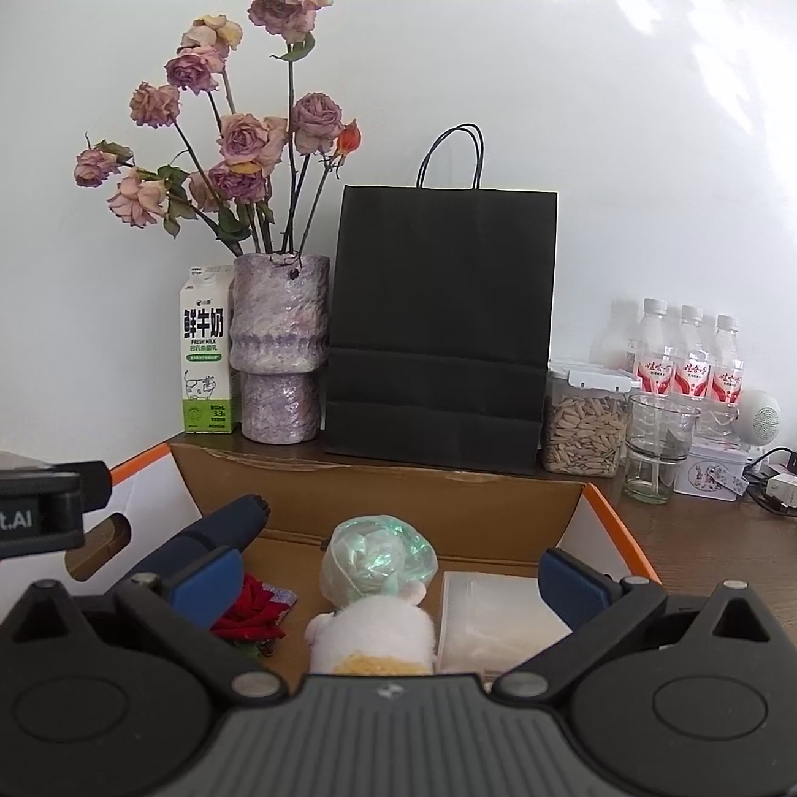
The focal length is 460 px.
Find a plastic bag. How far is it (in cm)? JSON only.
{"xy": [376, 555], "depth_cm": 24.3}
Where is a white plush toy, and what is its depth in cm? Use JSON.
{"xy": [382, 634], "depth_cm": 18.3}
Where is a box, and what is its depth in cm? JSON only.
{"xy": [212, 391], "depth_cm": 59.2}
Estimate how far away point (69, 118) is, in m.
0.589
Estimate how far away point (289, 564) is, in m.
0.317
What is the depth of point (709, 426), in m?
0.518
